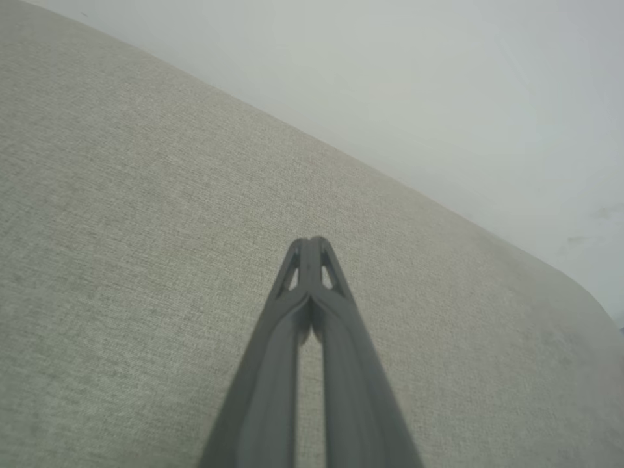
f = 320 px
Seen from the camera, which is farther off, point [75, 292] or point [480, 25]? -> Point [480, 25].
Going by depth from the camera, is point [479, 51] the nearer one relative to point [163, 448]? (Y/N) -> N.
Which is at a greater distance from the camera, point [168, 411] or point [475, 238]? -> Point [475, 238].
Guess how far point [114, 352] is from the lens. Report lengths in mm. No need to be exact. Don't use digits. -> One hundred sixty-two millimetres.
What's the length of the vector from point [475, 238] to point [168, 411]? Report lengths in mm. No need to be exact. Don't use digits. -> Four hundred thirty-eight millimetres.
